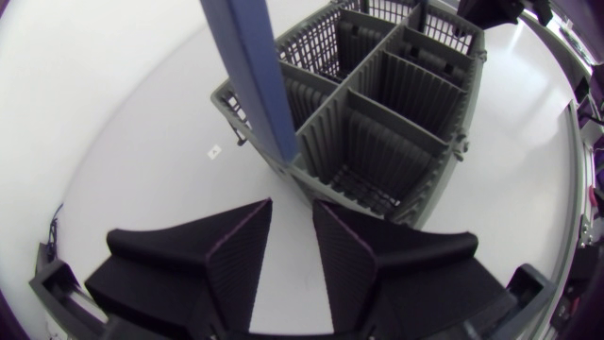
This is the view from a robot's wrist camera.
The z-distance from the camera to the basket near (377, 124) is 14.6cm.
The z-distance from the camera to the point at (276, 323) is 15.9cm.
The z-distance from the camera to the point at (472, 159) is 18.4cm.
The z-distance from the camera to the point at (304, 304) is 16.4cm.
